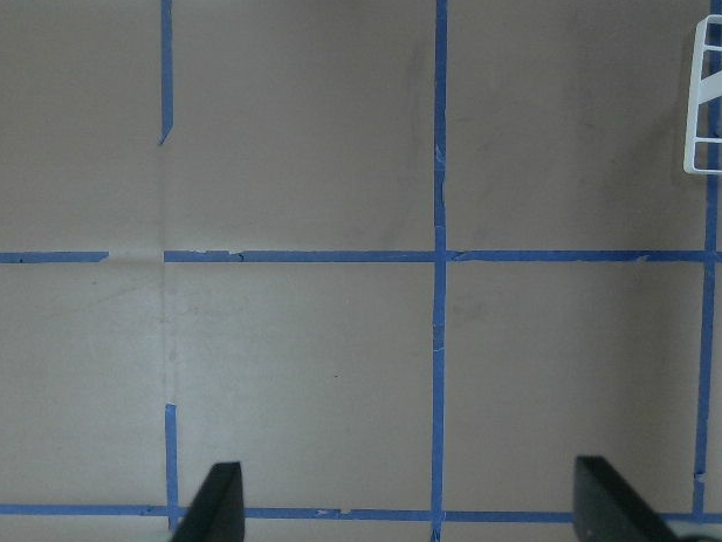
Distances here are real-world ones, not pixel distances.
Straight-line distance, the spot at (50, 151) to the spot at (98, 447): 27.6 centimeters.
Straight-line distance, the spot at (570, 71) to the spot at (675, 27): 9.8 centimeters.
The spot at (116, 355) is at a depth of 50.3 centimeters.
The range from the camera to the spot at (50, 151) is 49.4 centimeters.
